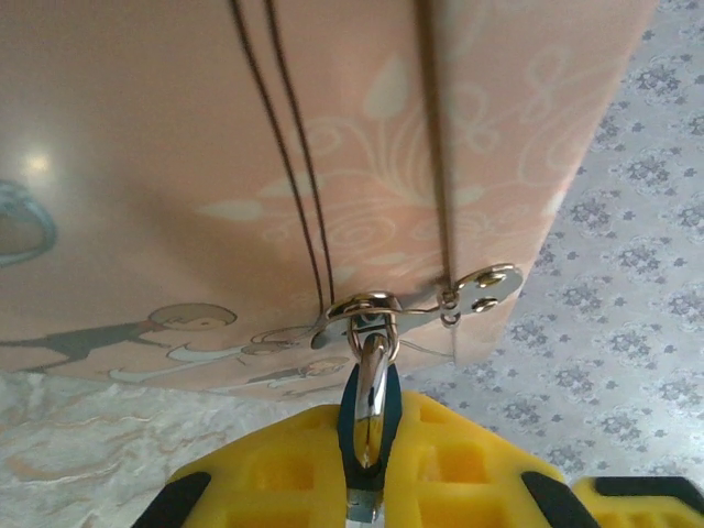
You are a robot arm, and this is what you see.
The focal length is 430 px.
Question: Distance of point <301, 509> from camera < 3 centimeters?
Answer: no

